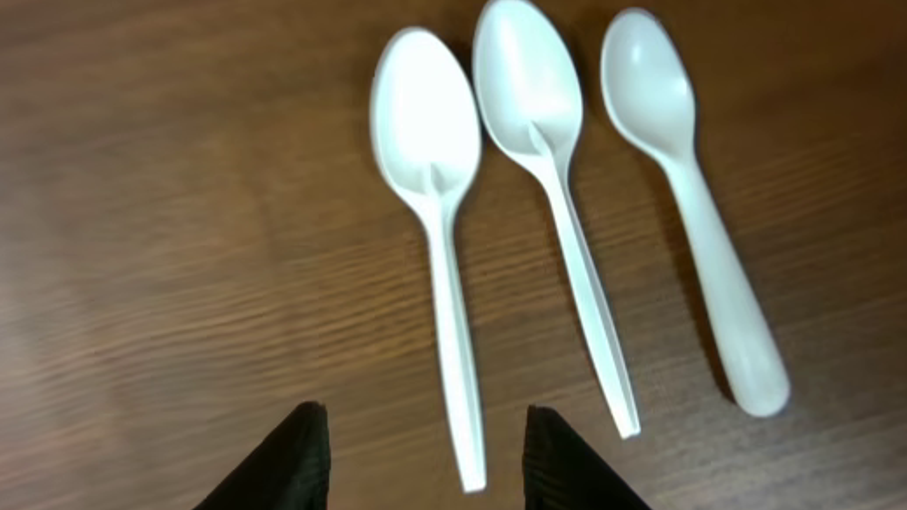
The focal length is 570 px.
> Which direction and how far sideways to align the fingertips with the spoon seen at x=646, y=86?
Approximately 8 cm right.
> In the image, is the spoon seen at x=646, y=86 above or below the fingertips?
In the image, the spoon seen at x=646, y=86 is above the fingertips.
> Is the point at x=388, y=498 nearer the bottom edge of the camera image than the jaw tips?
Yes.
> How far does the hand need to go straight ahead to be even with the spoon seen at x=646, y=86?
About 14 cm, forward only.
